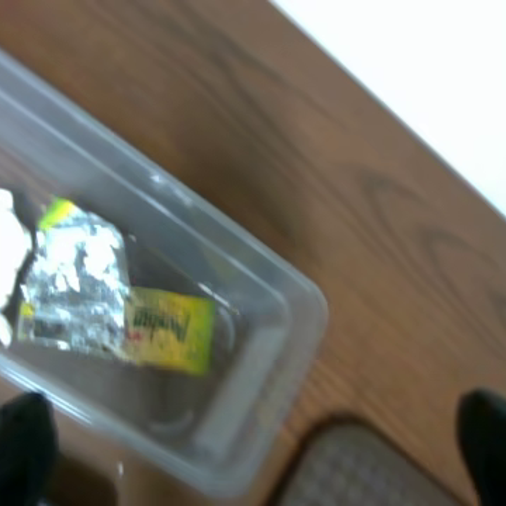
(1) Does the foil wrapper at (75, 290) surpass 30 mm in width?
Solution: Yes
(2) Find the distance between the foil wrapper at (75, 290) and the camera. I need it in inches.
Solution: The foil wrapper at (75, 290) sits about 11.6 in away.
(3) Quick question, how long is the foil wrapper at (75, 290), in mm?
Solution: That's around 91 mm.
